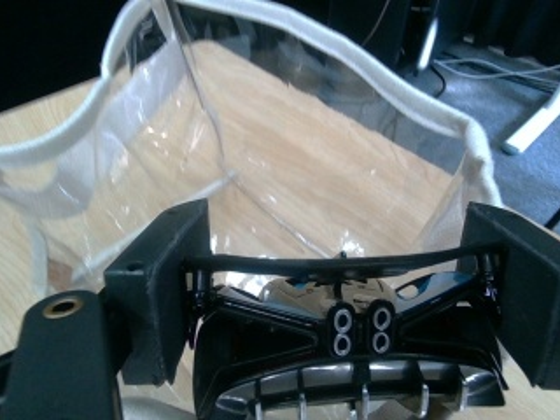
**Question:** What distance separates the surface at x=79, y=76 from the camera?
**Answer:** The camera is separated from the surface at x=79, y=76 by 116.5 cm.

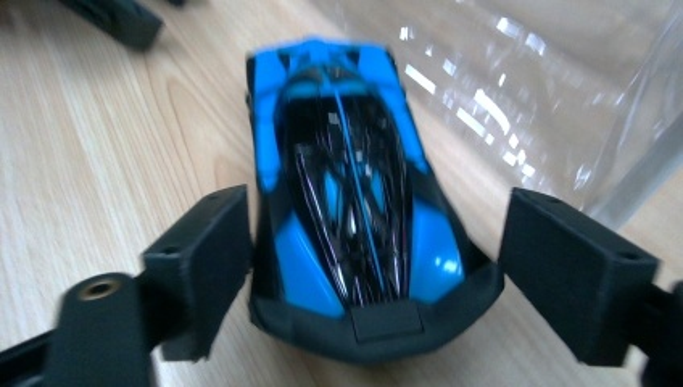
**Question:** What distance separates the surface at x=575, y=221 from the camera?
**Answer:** The camera is separated from the surface at x=575, y=221 by 7.6 cm.

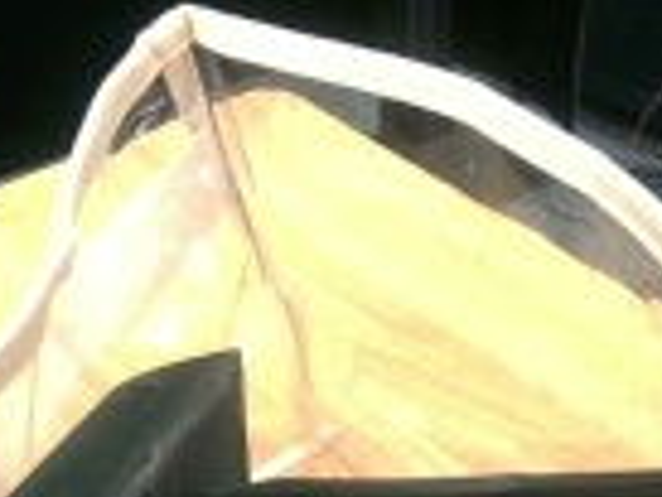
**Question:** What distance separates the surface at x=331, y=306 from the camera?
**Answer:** The camera is separated from the surface at x=331, y=306 by 52.4 cm.

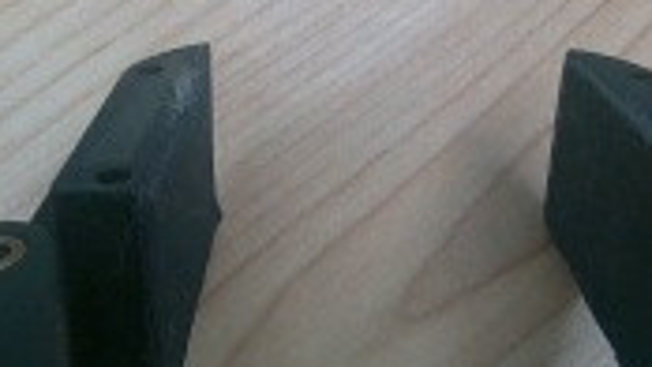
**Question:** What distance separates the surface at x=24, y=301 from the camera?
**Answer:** The camera is separated from the surface at x=24, y=301 by 6.2 cm.

